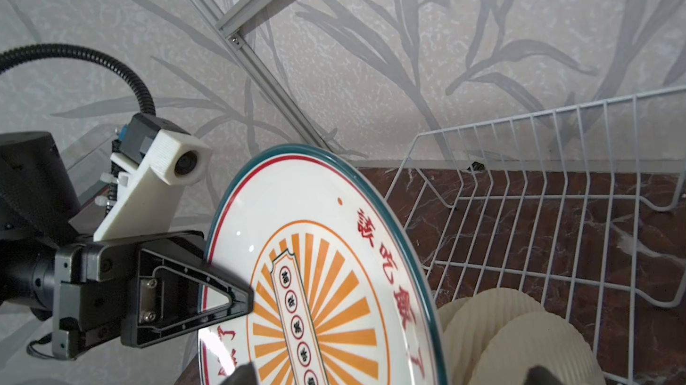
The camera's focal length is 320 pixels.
So how far away from us is the dish rack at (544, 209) in this picture (cm)? No need to be exact.
44 cm
Does aligning the hand with the dish rack involve moving right?
yes
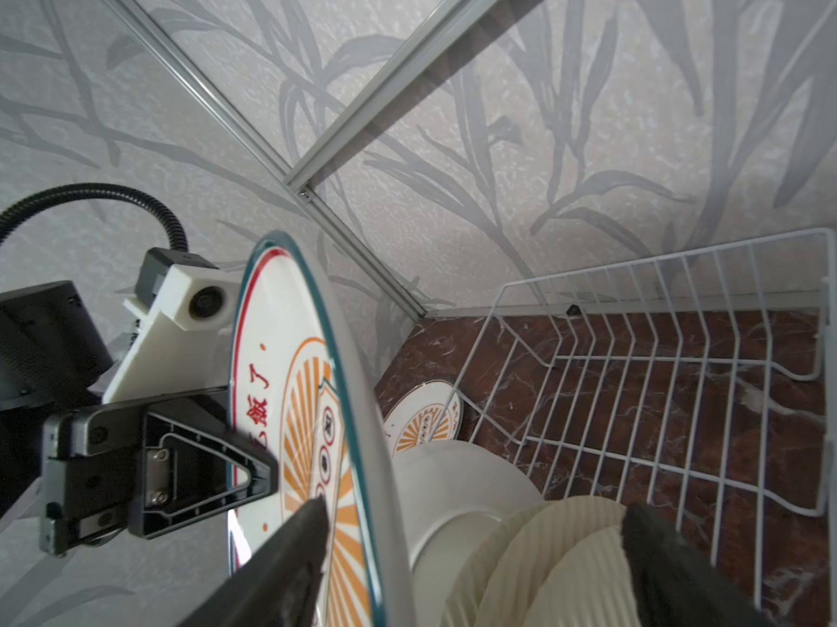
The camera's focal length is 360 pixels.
So how far away from us is the dish rack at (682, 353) in this picture (cm)? No need to be exact.
41 cm
Does aligning the hand with the dish rack involve moving right?
yes
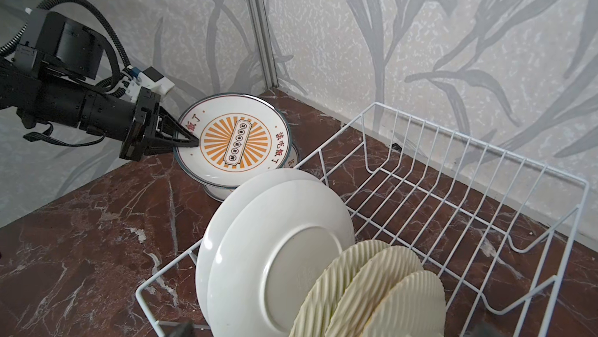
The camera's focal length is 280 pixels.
So how far away from us is the plain white ceramic dish at (291, 231) in this picture (cm)? No need to be exact.
29 cm
Does aligning the hand with the plain white ceramic dish at (291, 231) involve moving right?
no
